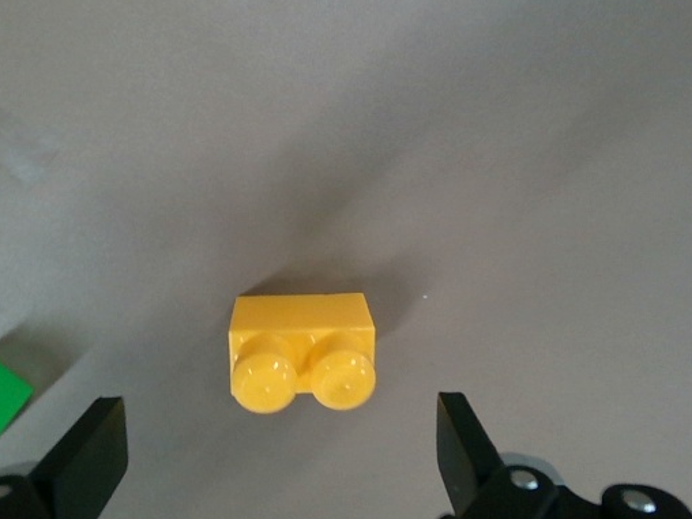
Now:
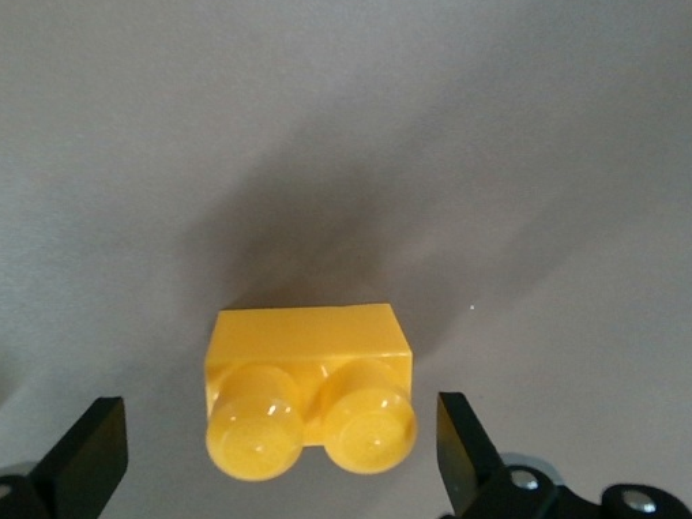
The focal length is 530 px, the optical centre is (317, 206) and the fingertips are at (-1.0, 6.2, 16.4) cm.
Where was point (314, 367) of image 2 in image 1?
[305, 336]
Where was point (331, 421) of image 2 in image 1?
[316, 373]
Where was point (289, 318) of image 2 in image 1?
[288, 302]
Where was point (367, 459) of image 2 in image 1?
[341, 399]
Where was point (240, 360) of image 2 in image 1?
[253, 331]
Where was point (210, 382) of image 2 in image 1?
[232, 346]
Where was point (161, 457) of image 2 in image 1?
[191, 405]
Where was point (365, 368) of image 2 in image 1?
[341, 338]
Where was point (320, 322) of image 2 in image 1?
[310, 305]
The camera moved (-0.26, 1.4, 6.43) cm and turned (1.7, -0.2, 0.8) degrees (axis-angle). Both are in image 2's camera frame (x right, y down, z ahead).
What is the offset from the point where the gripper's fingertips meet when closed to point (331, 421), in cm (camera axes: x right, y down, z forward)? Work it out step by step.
In image 1: (316, 373)
Lens distortion: small
Without the rotation = (316, 373) rotated by (-1.7, 0.2, -0.8) degrees = (320, 390)
Shift in y = 390 − 421 = -31 px
Pixels from centre = 390 − 206 = 184 px
Depth = (focal length × move down − pixels from centre × move ahead) ÷ shift = (530 × 1.4 − 184 × 6.43) ÷ (-31) = (742 − 1183.12) ÷ (-31) = -441.12 ÷ (-31) = 14.2 cm
Right of the camera = (x − centre x) × depth ÷ focal length = (331 − 317) × 14.2 ÷ 530 = 0.4 cm
Down from the camera = (y − centre y) × depth ÷ focal length = (421 − 206) × 14.2 ÷ 530 = 5.8 cm
Offset = (right, down, depth) − fingertips = (0.4, 5.8, 14.2) − (-1.0, 6.2, 16.4) = (1.4, -0.4, -2.2) cm
If I closed now, would that point be between the fingertips? yes
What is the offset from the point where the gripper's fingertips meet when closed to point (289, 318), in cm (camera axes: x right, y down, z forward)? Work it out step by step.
In image 1: (288, 302)
Lens distortion: small
Without the rotation = (288, 302) rotated by (-1.7, 0.2, -0.8) degrees = (291, 319)
Shift in x = 291 − 289 = 2 px, too small to triangulate
Depth ≈ 18.3 cm
Right of the camera = (x − centre x) × depth ÷ focal length = (289 − 317) × 18.3 ÷ 530 = -1.0 cm
Down from the camera = (y − centre y) × depth ÷ focal length = (318 − 206) × 18.3 ÷ 530 = 3.9 cm
Offset = (right, down, depth) − fingertips = (-1.0, 3.9, 18.3) − (-1.0, 6.2, 16.4) = (0.0, -2.3, 1.9) cm
If I closed now, would that point be between the fingertips? no
